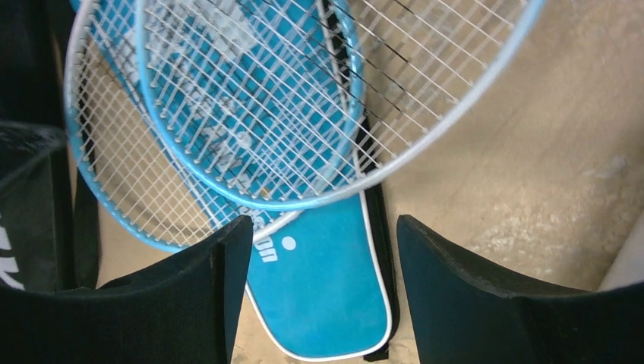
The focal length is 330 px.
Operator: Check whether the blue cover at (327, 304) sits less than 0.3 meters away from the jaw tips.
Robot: Yes.
